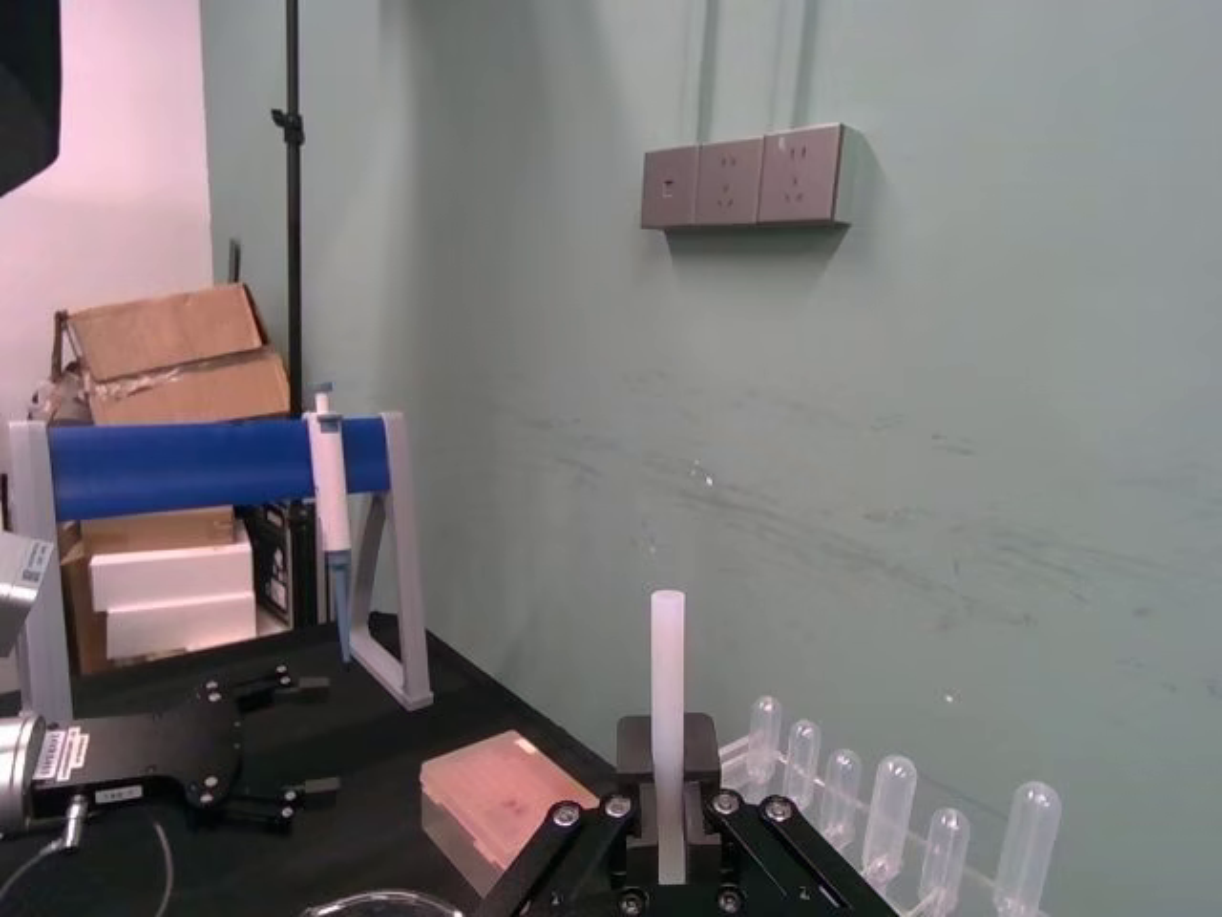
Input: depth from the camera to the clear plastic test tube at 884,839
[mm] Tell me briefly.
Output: Estimated at 294 mm.
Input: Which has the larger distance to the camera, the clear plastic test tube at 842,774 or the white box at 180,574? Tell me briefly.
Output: The white box, it's more distant.
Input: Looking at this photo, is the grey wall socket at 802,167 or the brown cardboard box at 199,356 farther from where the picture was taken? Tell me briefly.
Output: the brown cardboard box
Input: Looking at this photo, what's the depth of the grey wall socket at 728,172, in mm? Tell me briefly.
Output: The grey wall socket at 728,172 sits about 786 mm away.
